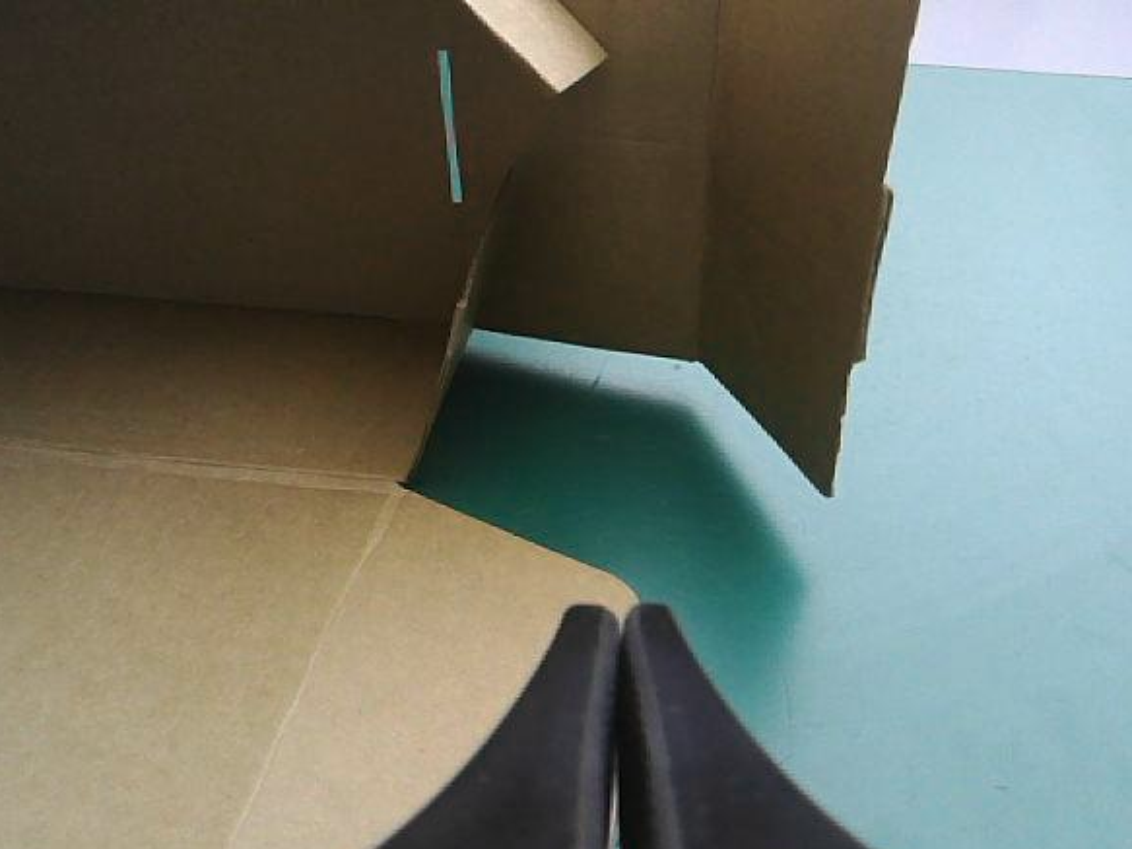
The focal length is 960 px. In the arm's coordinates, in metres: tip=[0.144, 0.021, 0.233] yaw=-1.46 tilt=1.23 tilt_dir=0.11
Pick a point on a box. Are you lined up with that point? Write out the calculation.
Box: pixel (263, 212)
Spot straight below the gripper: below the image
Offset right in the image ≈ -0.140 m
Offset up in the image ≈ 0.277 m
Image right, in the arm's axes = (cos(yaw), sin(yaw)) = (cos(-1.46), sin(-1.46)) = (0.111, -0.994)
Image up, in the arm's axes = (-sin(yaw), cos(yaw)) = (0.994, 0.111)
Move = offset right * image right + offset up * image up = -0.140 * (0.111, -0.994) + 0.277 * (0.994, 0.111) = (0.260, 0.170) m
Target = tip + move = (0.144, 0.021) + (0.260, 0.170) = (0.404, 0.191) m
Distance to move = sqrt(0.260^2 + 0.170^2) = 0.311 m
Lined up (within 0.02 m)? 0.311 >= 0.02, so no
